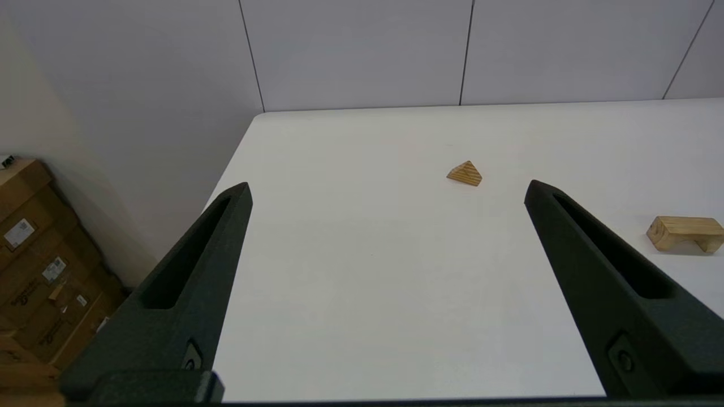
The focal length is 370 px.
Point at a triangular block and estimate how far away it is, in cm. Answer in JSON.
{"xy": [466, 174], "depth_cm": 54.4}
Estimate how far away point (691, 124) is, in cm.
64.8
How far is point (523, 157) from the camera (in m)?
0.580
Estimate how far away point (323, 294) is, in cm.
39.1
